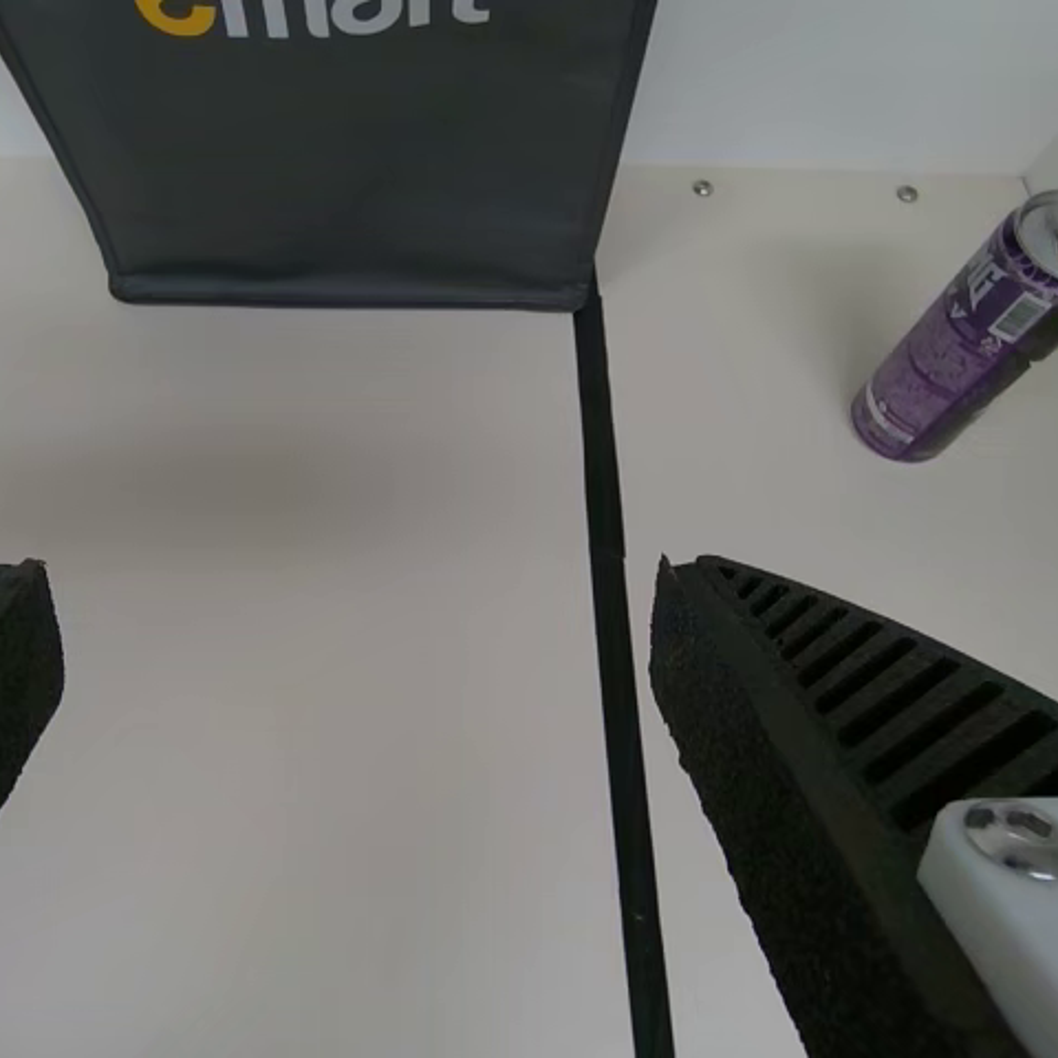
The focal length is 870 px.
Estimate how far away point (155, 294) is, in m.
0.521
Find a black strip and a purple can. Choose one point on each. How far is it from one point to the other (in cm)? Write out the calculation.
Black strip: pixel (649, 997), depth ~ 38.1 cm
Purple can: pixel (1045, 274), depth ~ 36.9 cm
Difference in the image plane ~ 35.9 cm
Depth difference = 38.1 - 36.9 = 1.2 cm
Distance = sqrt(difference in the image plane**2 + depth difference**2) = sqrt(35.9**2 + 1.2**2) = 35.9 cm
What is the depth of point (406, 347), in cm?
52.2
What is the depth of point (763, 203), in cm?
57.6
